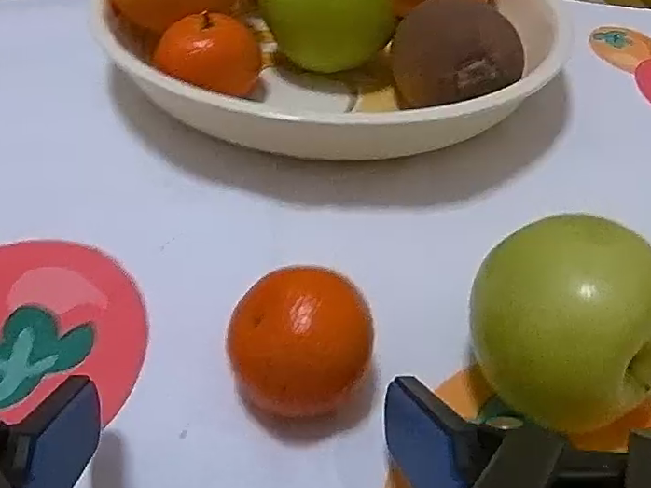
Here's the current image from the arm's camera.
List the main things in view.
Orange and green fruit, a brown round fruit, a cream bowl, a patterned white tablecloth, gripper fingers

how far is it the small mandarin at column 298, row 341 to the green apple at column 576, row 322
About 2.5in

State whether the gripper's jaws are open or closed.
Open

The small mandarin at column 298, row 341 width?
About 1.4in

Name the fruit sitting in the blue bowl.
The bowl is cream, not blue; it holds orange, green and brown fruit

